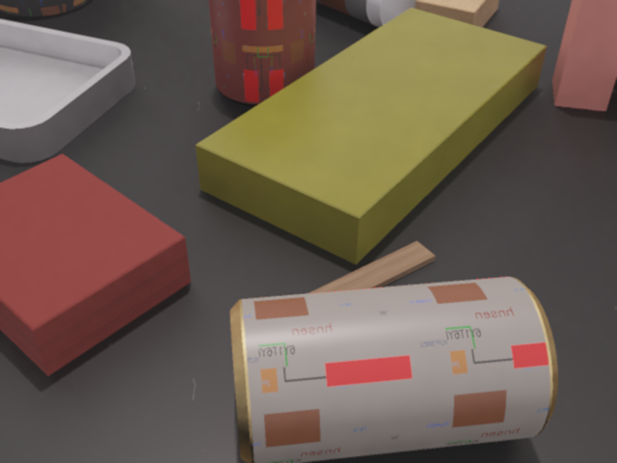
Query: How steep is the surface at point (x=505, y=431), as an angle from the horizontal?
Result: about 81°
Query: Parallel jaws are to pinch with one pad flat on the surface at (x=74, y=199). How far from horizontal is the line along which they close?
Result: about 90°
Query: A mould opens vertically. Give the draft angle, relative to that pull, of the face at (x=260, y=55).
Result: about 0°
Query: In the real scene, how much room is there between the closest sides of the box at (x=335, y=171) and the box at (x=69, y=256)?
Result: about 5.7 cm
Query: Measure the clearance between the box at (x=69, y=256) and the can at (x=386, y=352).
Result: about 6.3 cm
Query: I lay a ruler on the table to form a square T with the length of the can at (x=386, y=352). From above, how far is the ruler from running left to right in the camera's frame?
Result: about 82°
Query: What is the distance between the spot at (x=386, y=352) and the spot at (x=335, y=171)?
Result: about 15.9 cm
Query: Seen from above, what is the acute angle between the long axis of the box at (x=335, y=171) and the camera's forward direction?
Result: about 36°
